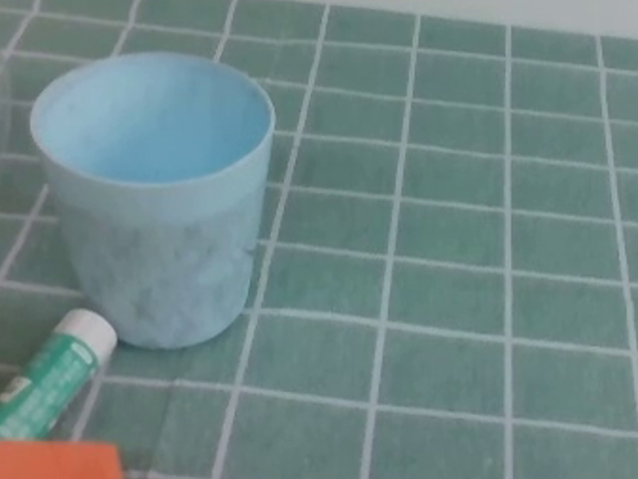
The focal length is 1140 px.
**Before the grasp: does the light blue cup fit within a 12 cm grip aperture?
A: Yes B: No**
A

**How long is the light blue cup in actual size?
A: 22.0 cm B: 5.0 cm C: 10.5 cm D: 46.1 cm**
C

